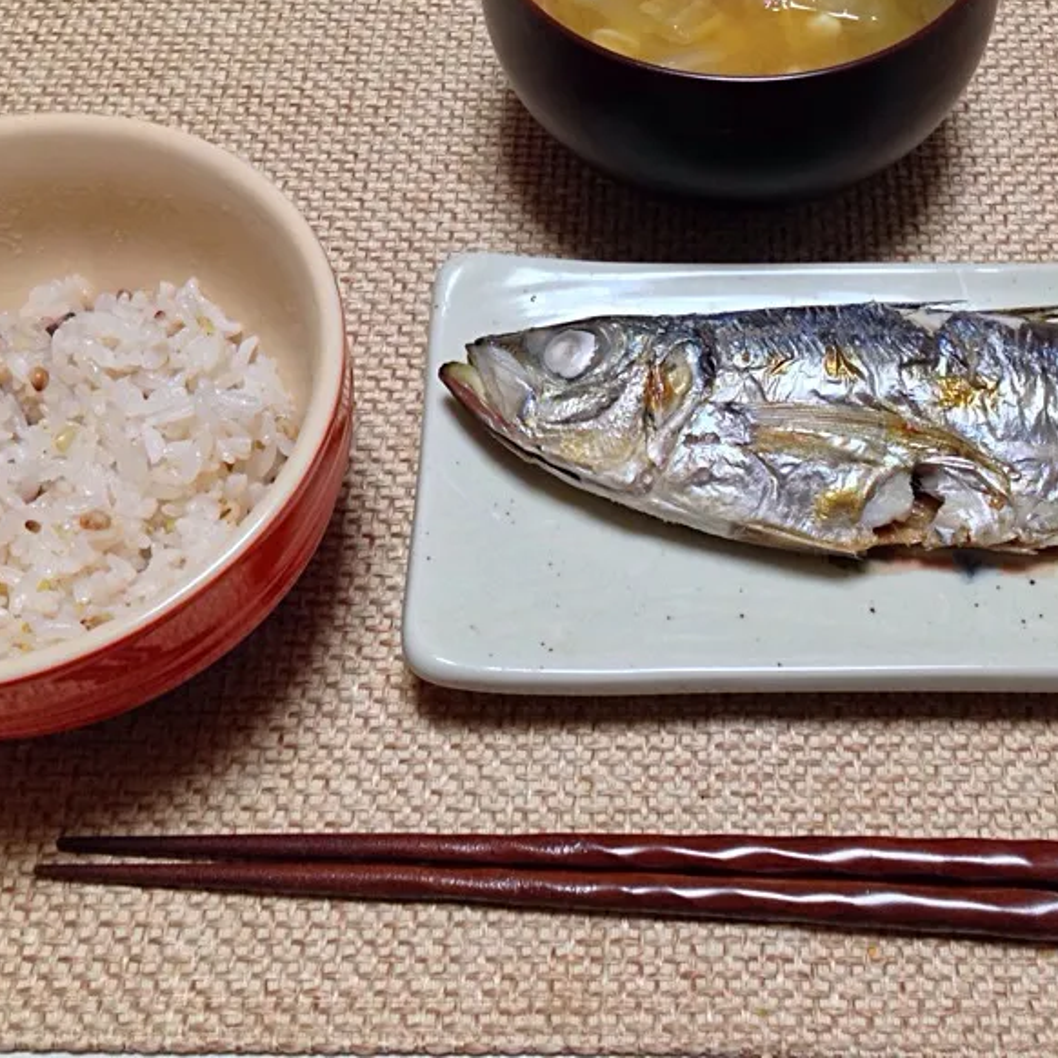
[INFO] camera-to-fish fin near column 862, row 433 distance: 0.40 meters.
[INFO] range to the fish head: 0.40 meters.
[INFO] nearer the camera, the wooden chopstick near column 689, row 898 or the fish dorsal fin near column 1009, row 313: The wooden chopstick.
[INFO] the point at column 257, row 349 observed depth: 0.40 meters.
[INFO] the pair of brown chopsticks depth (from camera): 0.37 meters.
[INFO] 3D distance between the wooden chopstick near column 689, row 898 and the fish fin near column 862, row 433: 0.10 meters.
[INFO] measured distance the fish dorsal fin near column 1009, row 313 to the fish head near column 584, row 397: 0.10 meters.
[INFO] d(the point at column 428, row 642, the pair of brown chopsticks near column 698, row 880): 0.07 meters.
